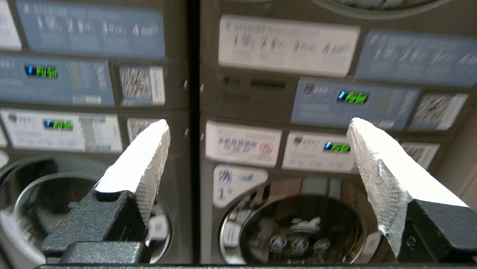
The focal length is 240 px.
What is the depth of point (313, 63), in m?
0.52
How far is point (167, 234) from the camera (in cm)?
81.6
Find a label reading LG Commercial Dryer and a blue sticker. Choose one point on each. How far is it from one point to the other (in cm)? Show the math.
Label reading LG Commercial Dryer: at (264, 44), depth ≈ 51.2 cm
Blue sticker: at (87, 29), depth ≈ 50.8 cm
Gap across the image ≈ 37.5 cm
Depth gap = 51.2 - 50.8 = 0.4 cm
Total distance = √(gap across the image² + depth gap²) = √(37.5² + 0.4²) = 37.5 cm
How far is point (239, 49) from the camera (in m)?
0.52
